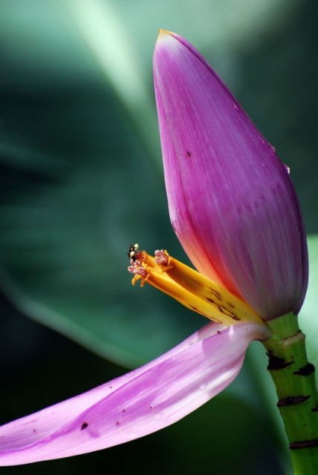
What length does the yellow stamen @ (192, 289) have? Measure in cm.
around 4.6 cm
How far away from the viewer does the yellow stamen @ (192, 289) sit? Measure in cm.
around 34.1 cm
